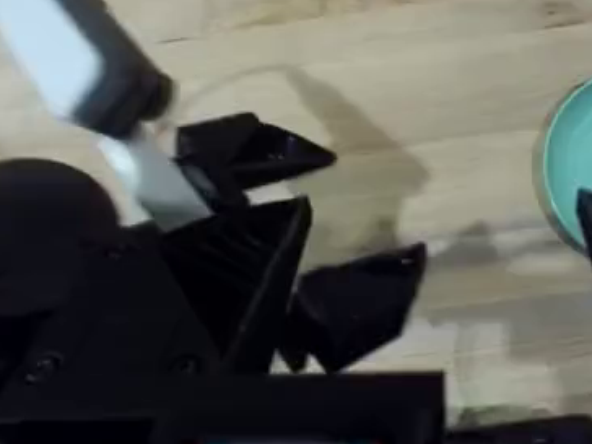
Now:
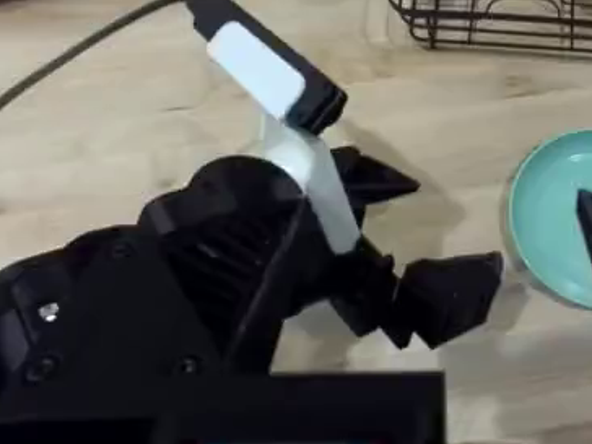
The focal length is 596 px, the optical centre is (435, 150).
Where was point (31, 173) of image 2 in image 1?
[24, 112]
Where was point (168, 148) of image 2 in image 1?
hidden
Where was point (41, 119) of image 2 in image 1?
hidden
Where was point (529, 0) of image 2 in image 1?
out of view
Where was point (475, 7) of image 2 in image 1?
out of view
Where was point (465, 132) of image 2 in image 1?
[496, 68]
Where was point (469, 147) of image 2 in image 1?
[500, 85]
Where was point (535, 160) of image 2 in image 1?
[576, 102]
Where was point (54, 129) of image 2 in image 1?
hidden
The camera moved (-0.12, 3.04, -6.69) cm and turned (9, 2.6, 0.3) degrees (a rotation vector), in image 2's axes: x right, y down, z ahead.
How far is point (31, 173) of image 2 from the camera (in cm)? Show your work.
In image 1: (24, 112)
Lens distortion: small
Without the rotation = (24, 112) rotated by (-9, -2.6, -0.3) degrees = (-18, 208)
Parallax in x = -18 - 31 = -49 px
Pixels from centre = -18 - 435 = -453 px
Depth = (focal length * move right - pixels from centre * move ahead) / parallax = (596 * (-0.12) - (-453) * (-6.69)) / (-49) = (-71.52 - 3030.57) / (-49) = -3102.09 / (-49) = 63.3 cm
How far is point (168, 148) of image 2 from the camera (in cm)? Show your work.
In image 1: hidden, so can't triangulate
Estimated depth ≈ 62.7 cm
